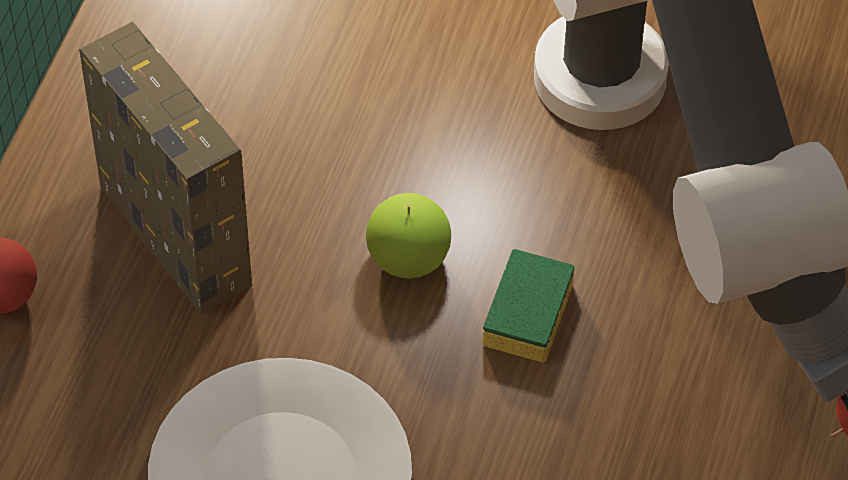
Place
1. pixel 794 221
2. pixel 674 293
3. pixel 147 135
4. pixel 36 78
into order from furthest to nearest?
pixel 36 78
pixel 674 293
pixel 147 135
pixel 794 221

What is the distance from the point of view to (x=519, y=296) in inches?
94.56

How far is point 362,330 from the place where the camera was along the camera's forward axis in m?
2.42

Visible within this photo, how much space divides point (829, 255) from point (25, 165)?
0.88 meters

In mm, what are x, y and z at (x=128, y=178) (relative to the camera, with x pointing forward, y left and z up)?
(2408, 264, 55)

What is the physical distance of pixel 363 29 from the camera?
261.8 cm

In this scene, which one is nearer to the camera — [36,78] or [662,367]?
[662,367]

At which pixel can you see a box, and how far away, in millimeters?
[168, 166], 2284 millimeters

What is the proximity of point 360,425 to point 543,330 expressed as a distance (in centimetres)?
18.3

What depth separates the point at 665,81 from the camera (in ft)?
8.38

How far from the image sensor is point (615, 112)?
2524 mm

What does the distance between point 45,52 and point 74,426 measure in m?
1.03

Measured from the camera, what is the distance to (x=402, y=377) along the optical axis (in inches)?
94.04

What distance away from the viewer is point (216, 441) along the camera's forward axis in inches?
92.29

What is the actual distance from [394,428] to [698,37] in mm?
508

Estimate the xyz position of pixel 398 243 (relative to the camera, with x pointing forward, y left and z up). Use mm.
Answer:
(2397, 23, -3)

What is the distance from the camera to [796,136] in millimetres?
2546
